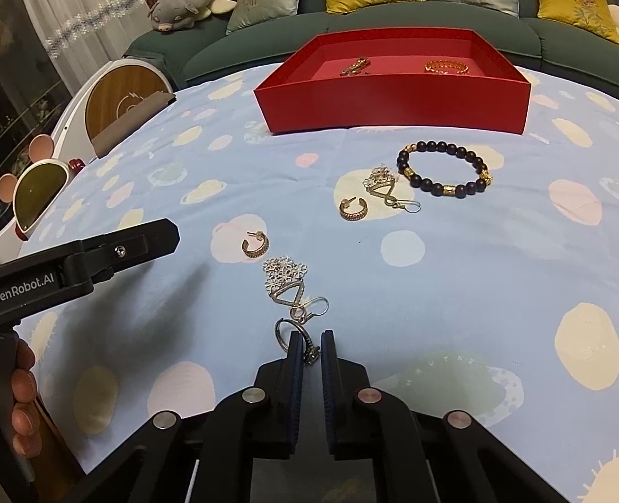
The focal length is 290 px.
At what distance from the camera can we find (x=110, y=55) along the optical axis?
1.042m

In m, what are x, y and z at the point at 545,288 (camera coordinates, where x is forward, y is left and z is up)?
(0.113, -0.122, -0.018)

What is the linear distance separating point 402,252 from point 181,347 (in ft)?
0.443

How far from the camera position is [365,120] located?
9.13 inches

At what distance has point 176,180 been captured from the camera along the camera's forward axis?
27.1 centimetres

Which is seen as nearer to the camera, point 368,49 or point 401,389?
point 401,389

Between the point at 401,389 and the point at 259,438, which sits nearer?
the point at 259,438

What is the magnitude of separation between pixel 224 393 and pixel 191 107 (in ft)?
1.518

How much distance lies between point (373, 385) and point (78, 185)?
1.902 feet

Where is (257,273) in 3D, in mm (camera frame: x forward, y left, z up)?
(168, 31, -13)

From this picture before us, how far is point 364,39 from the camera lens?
344mm

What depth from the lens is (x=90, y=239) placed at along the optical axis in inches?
3.75

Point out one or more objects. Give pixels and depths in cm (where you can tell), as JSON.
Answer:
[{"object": "silver filigree earring", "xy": [285, 283], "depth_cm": 15.9}, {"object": "gold hoop earring", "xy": [255, 245]}, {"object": "dark bead bracelet", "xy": [446, 169]}, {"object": "red box", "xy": [396, 103], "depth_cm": 20.9}, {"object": "silver ring", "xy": [286, 335]}]

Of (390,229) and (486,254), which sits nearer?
(486,254)

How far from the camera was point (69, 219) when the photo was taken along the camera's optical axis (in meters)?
0.329

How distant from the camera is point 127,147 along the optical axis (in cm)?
42.1

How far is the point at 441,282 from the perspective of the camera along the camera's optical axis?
13.4 centimetres
